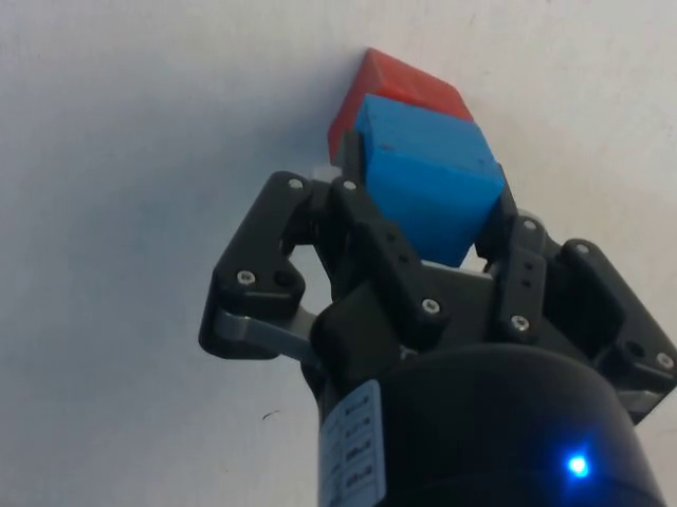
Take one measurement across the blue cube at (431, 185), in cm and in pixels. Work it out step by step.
Actual size ≈ 4.5 cm
Opposite edges: (367, 168), (494, 203)
Apparent size = √((494 - 367)² + (203 - 168)²) = 132 px
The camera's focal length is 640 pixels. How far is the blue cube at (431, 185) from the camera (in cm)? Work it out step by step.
Distance from the camera = focal length · actual size / apparent size = 640 · 4.5 / 132 = 21.8 cm
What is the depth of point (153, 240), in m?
0.37
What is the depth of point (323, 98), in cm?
32.3
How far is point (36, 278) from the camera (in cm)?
37.7
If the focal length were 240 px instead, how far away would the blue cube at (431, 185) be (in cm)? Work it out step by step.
Distance from the camera = focal length · actual size / apparent size = 240 · 4.5 / 132 = 8.2 cm
